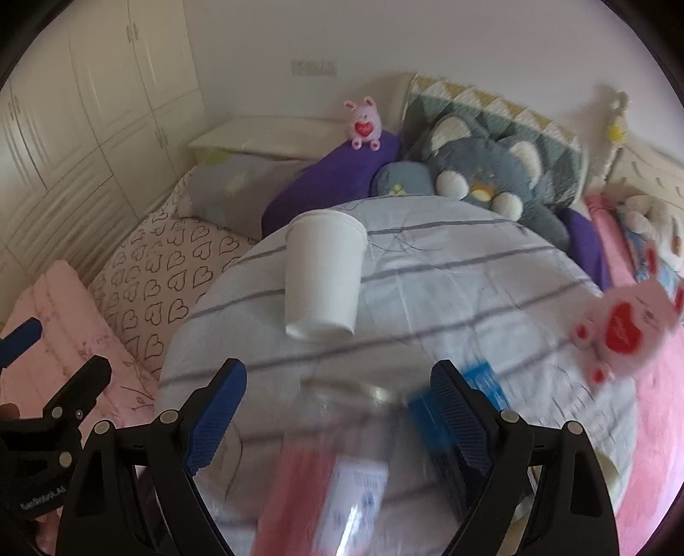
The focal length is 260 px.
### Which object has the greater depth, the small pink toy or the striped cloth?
The small pink toy

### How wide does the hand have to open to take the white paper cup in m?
0.061 meters

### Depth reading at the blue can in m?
0.138 meters

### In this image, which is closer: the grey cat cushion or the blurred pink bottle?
The blurred pink bottle

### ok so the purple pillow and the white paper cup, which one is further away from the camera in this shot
The purple pillow

